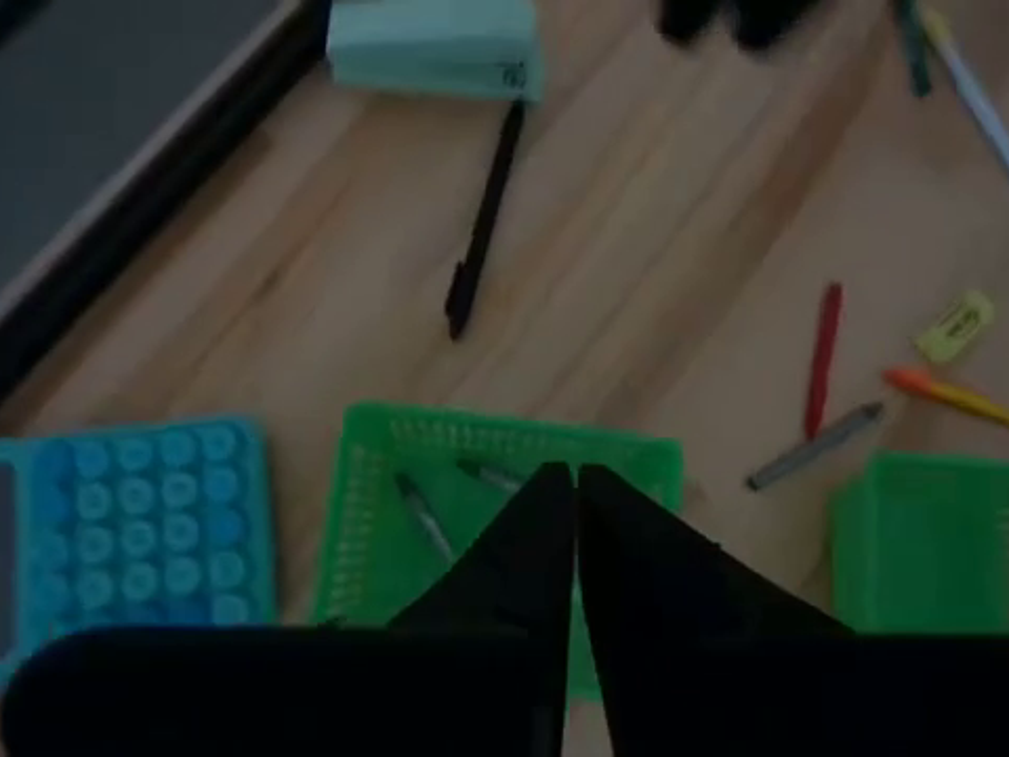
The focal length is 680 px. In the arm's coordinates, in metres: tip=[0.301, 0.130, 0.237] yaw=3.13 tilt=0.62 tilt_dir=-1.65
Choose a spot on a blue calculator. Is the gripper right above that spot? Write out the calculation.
Blue calculator: at (89, 539)
Going straight down, the gripper lands at: (520, 551)
Offset right in the picture: about -0.199 m
Offset up in the picture: about 0.004 m
Picture right, in the arm's axes = (cos(yaw), sin(yaw)) = (cos(3.13), sin(3.13)) = (-1.000, 0.012)
Picture up, in the arm's axes = (-sin(yaw), cos(yaw)) = (-0.012, -1.000)
Move = offset right * picture right + offset up * picture up = -0.199 * (-1.000, 0.012) + 0.004 * (-0.012, -1.000) = (0.199, -0.006) m
Goal = tip + move = (0.301, 0.130) + (0.199, -0.006) = (0.500, 0.124) m
Distance to move = sqrt(0.199^2 + (-0.006)^2) = 0.199 m
Lined up (within 0.02 m)? 0.199 >= 0.02, so no
